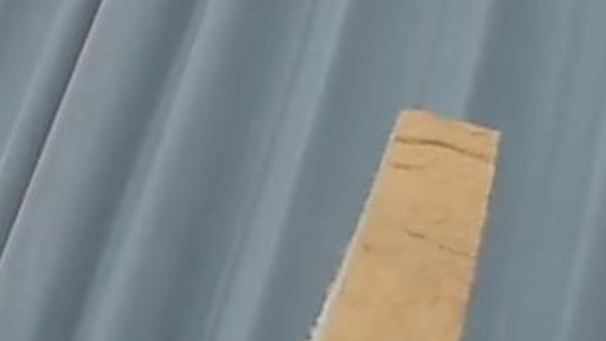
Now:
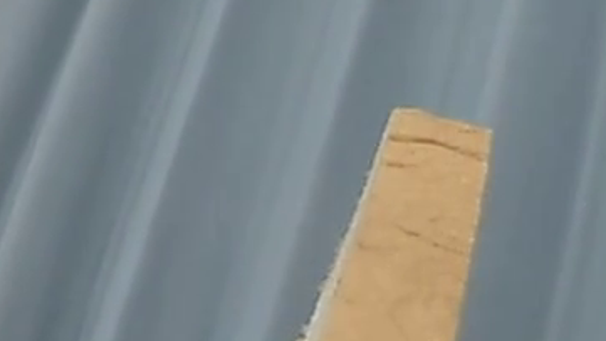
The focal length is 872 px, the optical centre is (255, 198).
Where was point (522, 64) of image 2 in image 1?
out of view
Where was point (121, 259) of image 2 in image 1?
[245, 281]
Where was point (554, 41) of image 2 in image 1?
out of view
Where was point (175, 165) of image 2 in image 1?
[297, 188]
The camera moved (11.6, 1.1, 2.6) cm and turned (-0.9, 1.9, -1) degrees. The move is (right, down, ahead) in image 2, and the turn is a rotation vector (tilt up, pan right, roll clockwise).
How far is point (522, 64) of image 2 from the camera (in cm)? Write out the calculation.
In image 1: out of view, so can't triangulate
Depth ≈ 94.3 cm
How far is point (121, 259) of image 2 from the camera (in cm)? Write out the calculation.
In image 1: (245, 281)
Lens distortion: small
Corrected for the turn = (245, 281) rotated by (0.9, -1.9, 1) degrees = (215, 267)
Disparity in x = 215 - 121 = 94 px
Pixels from centre = 215 - 255 = -40 px
Depth = (focal length × move right - pixels from centre × move ahead) / disparity = (872 × 11.6 - (-40) × 2.6) / 94 = (10115.2 - (-104)) / 94 = 10219.2 / 94 = 108.7 cm
